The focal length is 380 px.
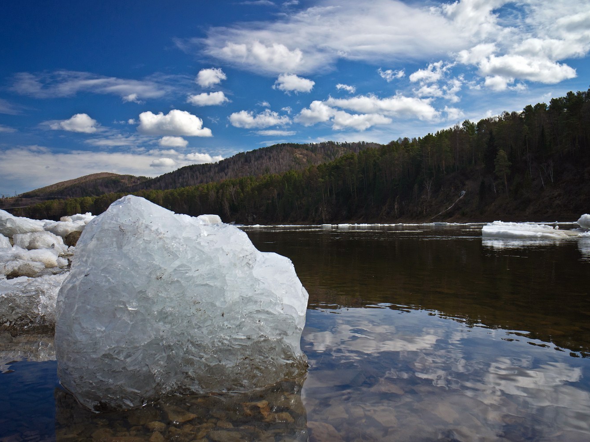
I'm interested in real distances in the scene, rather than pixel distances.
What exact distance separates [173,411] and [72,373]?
3.98ft

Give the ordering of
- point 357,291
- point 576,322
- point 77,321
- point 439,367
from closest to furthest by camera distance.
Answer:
1. point 77,321
2. point 439,367
3. point 576,322
4. point 357,291

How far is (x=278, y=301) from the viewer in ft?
16.8

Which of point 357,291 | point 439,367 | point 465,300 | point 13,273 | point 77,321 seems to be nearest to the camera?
point 77,321

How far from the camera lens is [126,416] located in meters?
4.23

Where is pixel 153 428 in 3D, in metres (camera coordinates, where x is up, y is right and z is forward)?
(-2.15, -1.45, 3.95)

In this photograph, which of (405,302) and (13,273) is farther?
(13,273)

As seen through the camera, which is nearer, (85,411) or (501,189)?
(85,411)

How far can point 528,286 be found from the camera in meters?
10.3

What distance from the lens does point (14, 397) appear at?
15.7 feet

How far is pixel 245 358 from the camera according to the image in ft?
15.9

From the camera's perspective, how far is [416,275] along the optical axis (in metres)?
13.1

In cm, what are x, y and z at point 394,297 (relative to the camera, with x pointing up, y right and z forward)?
(-200, 260, 977)

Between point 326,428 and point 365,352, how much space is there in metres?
2.19

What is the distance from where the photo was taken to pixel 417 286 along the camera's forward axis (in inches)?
437

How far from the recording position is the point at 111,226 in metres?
4.77

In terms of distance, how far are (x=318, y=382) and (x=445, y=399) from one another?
1544 millimetres

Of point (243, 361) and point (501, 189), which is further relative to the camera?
point (501, 189)

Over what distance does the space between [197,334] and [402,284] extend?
8187 mm

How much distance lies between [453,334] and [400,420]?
315 cm

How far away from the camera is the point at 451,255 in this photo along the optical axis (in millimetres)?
18468

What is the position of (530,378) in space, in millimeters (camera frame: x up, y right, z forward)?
(-2023, 3021, 4724)

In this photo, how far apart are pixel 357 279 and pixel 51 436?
397 inches
